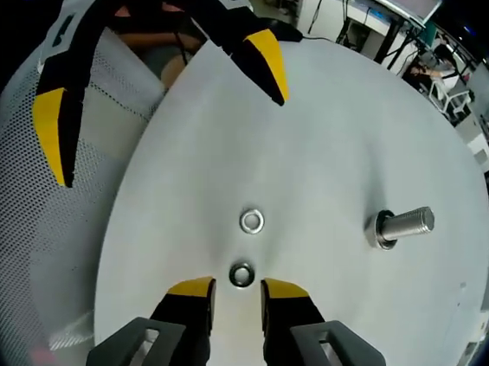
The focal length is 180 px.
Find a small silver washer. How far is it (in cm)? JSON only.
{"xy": [249, 215], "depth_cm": 14.0}
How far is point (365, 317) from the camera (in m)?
0.108
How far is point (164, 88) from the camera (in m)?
0.185
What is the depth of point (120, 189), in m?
0.153
